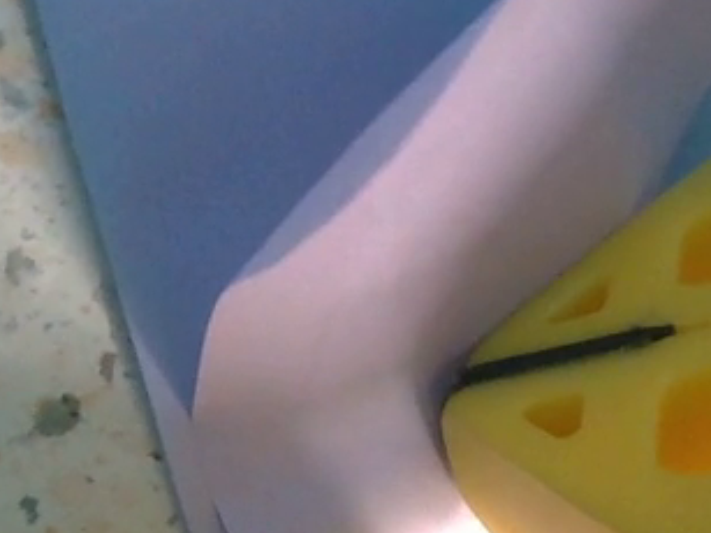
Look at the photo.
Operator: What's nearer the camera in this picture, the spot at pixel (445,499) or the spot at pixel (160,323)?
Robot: the spot at pixel (160,323)
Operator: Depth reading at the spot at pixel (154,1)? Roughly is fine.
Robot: approx. 7 centimetres
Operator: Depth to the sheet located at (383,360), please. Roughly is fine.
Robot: approx. 8 centimetres
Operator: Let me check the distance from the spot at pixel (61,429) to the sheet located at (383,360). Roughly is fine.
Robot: approx. 3 centimetres
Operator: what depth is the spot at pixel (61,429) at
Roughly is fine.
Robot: approx. 7 centimetres
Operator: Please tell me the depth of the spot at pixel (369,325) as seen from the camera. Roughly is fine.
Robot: approx. 8 centimetres
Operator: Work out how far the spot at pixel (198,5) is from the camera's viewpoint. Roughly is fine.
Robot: approx. 7 centimetres
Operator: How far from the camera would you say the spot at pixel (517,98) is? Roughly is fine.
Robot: approx. 9 centimetres
